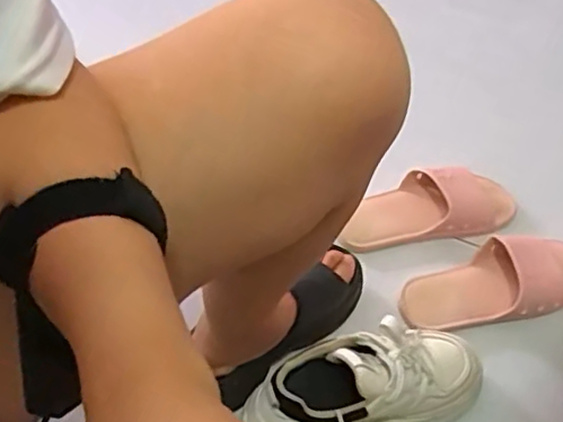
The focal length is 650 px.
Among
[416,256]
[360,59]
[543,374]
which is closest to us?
[360,59]

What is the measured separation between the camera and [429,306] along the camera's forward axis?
765mm

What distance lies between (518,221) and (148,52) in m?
0.679

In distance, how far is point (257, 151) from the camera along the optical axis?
12.54 inches

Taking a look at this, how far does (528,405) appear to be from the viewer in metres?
0.727

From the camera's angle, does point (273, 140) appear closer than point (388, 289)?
Yes

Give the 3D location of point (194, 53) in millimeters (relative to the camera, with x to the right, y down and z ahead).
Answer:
(-42, -77, 317)

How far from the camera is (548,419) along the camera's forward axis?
2.343 feet

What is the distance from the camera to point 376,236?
0.821m

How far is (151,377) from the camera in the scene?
0.697 feet

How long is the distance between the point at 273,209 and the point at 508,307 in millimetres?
500

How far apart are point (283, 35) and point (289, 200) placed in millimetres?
84

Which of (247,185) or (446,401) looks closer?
(247,185)

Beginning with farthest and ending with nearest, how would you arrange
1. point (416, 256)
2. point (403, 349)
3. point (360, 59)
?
1. point (416, 256)
2. point (403, 349)
3. point (360, 59)

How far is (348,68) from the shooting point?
304 millimetres

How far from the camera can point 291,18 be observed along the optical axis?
1.010 feet

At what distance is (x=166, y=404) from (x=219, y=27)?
0.610ft

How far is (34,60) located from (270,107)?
4.15 inches

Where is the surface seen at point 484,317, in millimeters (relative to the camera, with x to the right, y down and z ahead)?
(238, 125, 752)

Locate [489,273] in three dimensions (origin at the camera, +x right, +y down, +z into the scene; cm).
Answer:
(25.2, 7.6, 78.1)

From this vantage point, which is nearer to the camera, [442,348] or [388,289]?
[442,348]

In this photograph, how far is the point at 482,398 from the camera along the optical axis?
0.752 m

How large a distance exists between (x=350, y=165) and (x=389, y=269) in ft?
1.707
